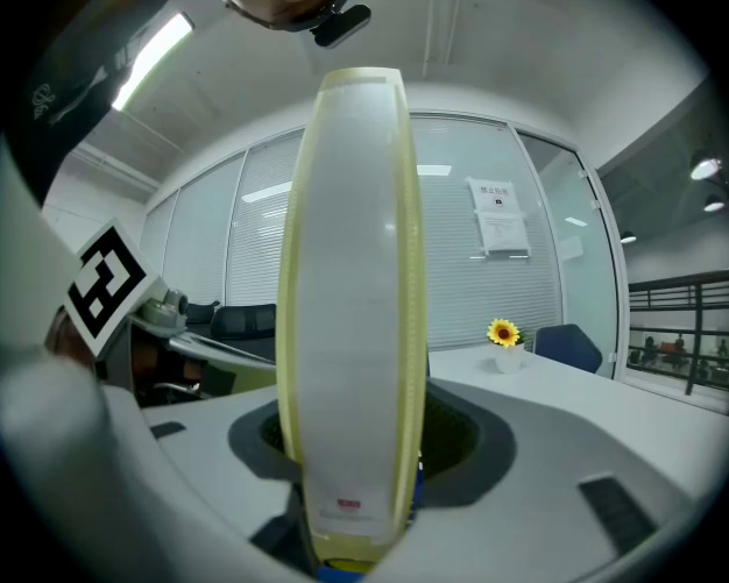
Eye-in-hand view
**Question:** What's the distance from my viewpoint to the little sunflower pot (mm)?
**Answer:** around 432 mm

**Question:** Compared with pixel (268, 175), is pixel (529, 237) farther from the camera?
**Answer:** no

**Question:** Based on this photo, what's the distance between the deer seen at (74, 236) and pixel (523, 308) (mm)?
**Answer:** not in the image

